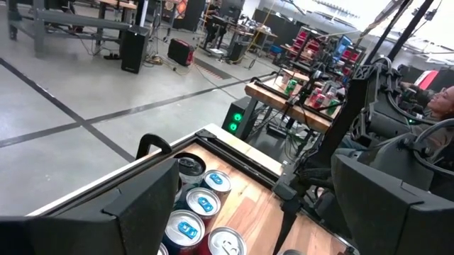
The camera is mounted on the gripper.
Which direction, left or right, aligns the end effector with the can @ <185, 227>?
left
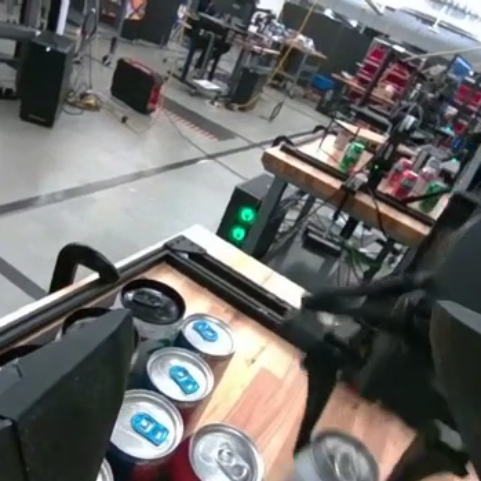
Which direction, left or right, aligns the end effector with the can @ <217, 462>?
left
